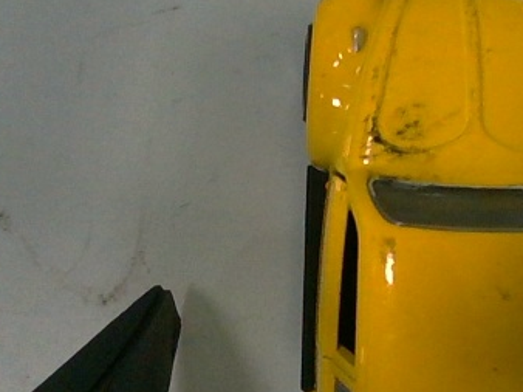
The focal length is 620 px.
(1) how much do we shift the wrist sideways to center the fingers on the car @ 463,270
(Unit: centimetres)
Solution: right 0.7
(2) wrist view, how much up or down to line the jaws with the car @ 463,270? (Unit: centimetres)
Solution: up 1.6
